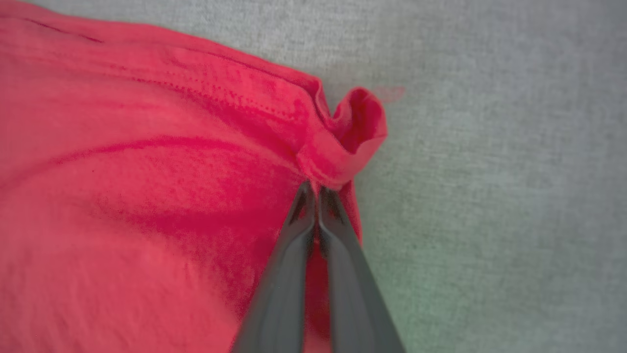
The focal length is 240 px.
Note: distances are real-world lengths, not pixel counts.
How far from point (x=54, y=238) is point (x=347, y=194)?

14.5 centimeters.

distance from camera to point (x=418, y=124)?

10.1 centimeters.

Let me know the depth of point (x=126, y=246).

11.1 centimeters.

How far away does point (x=262, y=113) sit from the point where this was shot?

10.5 centimeters.

